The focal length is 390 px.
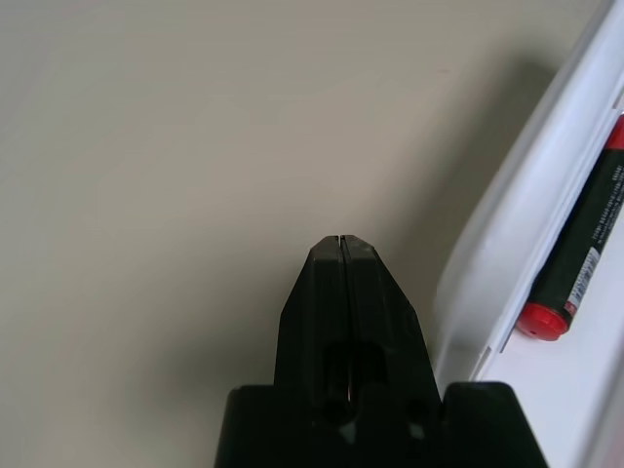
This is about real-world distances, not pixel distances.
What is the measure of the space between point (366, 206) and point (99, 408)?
130 millimetres

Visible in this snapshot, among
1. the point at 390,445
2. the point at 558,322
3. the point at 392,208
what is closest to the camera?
the point at 390,445

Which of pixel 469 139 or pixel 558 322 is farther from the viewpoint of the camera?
pixel 469 139

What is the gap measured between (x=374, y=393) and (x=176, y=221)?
132mm

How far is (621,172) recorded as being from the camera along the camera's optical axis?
158 mm

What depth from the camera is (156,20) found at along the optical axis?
22.7cm

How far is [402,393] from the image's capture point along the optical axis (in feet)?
0.205

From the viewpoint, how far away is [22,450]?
131mm

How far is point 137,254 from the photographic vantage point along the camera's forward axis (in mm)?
162

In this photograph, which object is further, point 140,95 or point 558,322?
point 140,95

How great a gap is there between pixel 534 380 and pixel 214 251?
131mm

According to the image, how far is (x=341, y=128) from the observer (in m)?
0.189

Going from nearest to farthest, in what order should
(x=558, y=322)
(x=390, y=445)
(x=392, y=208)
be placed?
1. (x=390, y=445)
2. (x=558, y=322)
3. (x=392, y=208)

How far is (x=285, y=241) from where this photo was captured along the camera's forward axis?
0.164 m

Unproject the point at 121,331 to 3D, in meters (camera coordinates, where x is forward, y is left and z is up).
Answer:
(0.148, 0.074, -0.037)

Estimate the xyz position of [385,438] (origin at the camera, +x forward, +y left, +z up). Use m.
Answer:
(0.056, -0.011, -0.030)

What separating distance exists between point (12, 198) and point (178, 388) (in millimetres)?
121

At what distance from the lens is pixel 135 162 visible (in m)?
0.183

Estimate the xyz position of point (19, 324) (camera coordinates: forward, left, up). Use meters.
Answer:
(0.150, 0.116, -0.035)

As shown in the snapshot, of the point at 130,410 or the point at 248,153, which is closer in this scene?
the point at 130,410

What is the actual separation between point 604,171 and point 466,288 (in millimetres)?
99

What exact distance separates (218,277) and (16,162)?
0.396ft

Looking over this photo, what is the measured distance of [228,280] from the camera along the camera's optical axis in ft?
0.514
